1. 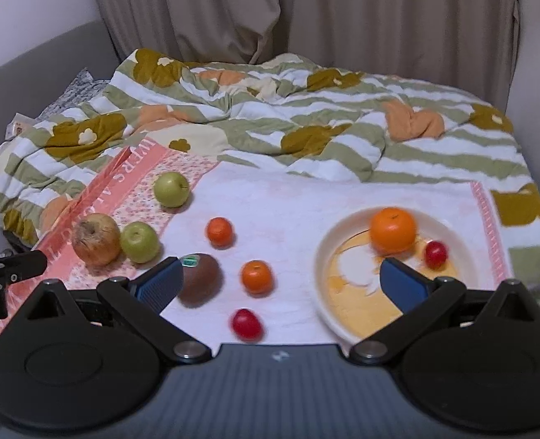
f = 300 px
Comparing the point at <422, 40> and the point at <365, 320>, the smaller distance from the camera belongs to the point at <365, 320>.
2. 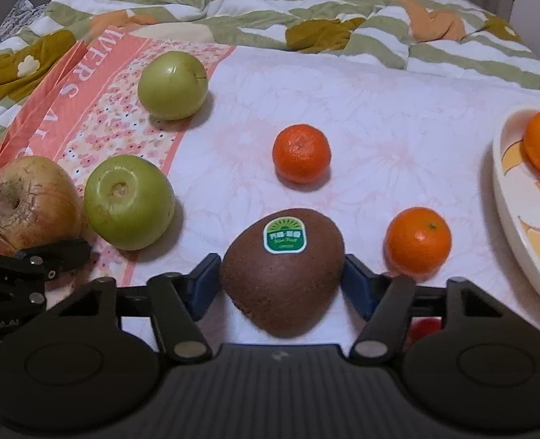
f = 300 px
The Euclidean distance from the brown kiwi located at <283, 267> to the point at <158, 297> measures 2.0in.
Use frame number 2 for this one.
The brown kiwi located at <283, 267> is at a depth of 4.7in.
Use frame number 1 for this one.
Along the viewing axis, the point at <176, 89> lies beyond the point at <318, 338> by 30.1in.
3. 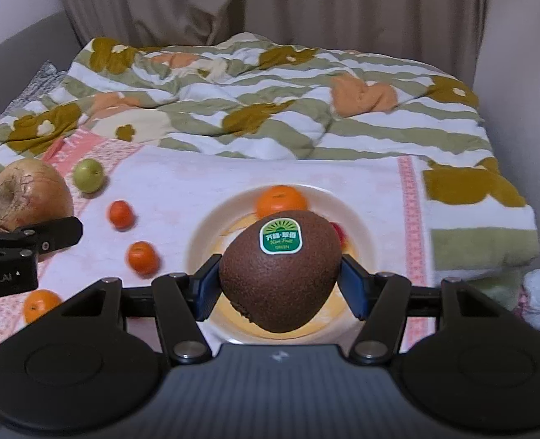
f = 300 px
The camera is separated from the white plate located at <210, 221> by 13.8in.
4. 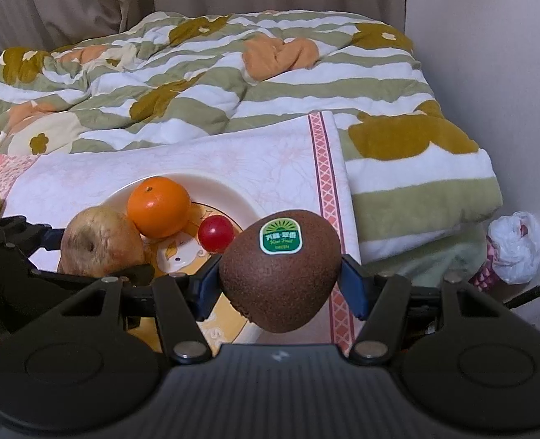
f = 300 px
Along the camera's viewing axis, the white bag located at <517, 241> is 20.0in out.
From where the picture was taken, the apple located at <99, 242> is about 8.3in away.
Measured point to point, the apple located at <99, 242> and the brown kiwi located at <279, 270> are 6.4in apart.
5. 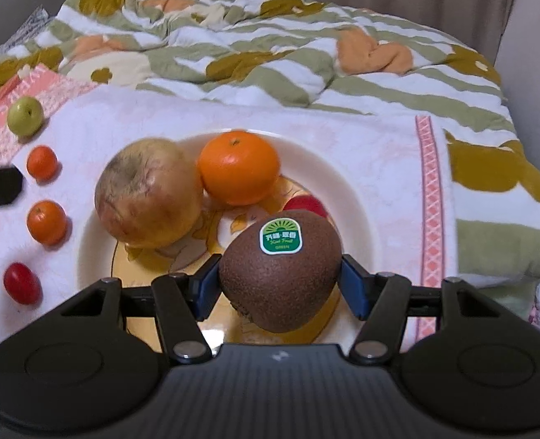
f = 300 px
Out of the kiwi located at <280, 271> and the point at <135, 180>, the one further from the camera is the point at <135, 180>.
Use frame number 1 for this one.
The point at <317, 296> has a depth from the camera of 12.0in.
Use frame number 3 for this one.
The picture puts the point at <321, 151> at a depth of 30.1in.
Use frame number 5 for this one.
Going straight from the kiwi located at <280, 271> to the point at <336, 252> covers 1.1in.
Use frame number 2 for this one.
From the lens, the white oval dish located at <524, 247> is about 5.2in away.
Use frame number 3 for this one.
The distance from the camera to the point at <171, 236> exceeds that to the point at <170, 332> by 12.1in.
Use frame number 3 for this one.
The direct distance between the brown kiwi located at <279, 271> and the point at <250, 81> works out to 40.1in.
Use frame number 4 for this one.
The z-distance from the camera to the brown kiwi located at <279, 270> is 4.6in.
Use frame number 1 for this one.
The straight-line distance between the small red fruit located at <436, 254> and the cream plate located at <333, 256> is 4.9in.
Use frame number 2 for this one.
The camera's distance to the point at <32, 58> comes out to 23.2in.
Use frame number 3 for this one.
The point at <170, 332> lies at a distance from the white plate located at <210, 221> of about 11.3in.
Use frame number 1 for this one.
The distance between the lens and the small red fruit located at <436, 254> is 12.8in.
